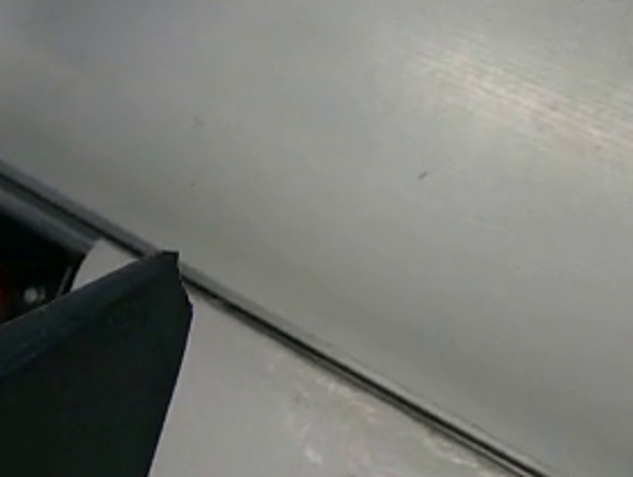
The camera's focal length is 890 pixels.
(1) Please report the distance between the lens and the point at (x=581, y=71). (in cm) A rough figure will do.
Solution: 44 cm
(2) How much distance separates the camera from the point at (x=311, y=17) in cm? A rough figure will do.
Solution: 54 cm
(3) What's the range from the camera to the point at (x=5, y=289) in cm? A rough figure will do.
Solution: 65 cm
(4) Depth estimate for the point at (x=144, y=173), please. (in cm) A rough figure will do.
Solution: 60 cm
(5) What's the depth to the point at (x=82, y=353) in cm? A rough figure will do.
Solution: 12 cm
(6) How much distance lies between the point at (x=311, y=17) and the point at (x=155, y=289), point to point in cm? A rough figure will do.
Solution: 42 cm
